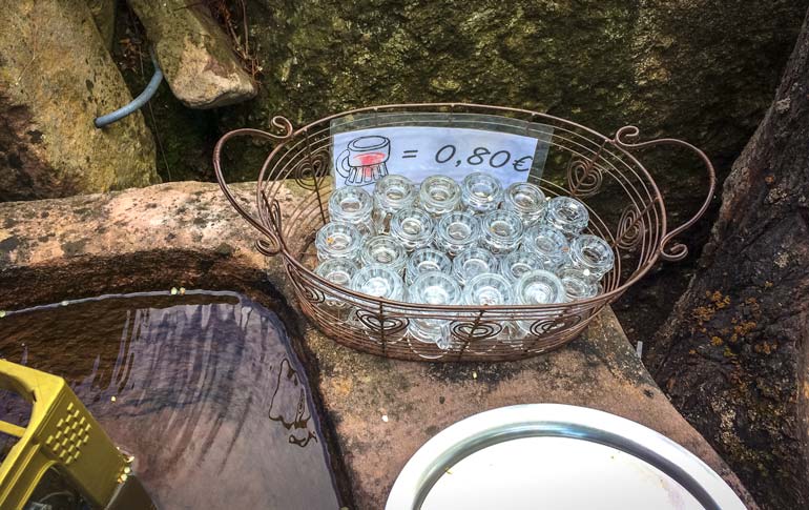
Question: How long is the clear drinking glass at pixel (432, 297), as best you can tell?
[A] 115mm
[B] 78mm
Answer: B

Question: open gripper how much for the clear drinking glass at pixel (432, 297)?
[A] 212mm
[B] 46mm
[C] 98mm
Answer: B

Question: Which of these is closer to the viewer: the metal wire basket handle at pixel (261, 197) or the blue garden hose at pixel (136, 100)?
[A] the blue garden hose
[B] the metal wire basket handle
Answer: B

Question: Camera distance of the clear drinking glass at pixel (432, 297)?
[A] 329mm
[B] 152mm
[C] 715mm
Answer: C

